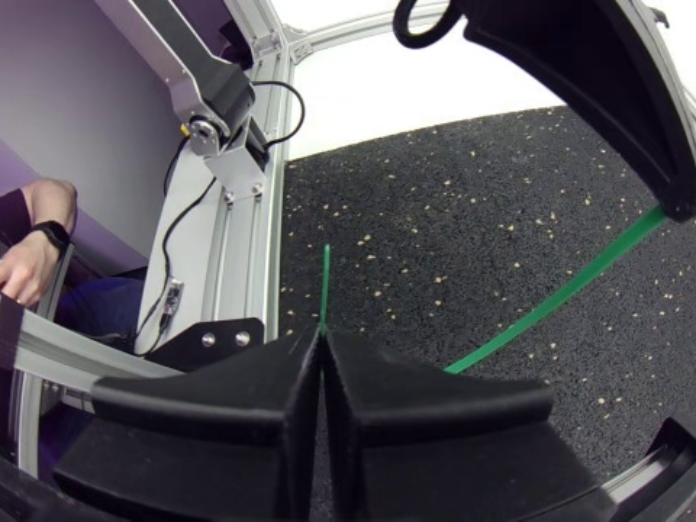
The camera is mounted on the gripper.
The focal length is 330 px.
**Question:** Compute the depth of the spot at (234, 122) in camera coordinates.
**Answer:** 31.1 cm

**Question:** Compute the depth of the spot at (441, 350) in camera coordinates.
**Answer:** 26.5 cm

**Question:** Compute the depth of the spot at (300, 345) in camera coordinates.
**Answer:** 8.2 cm

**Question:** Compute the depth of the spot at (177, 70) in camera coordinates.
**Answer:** 23.1 cm

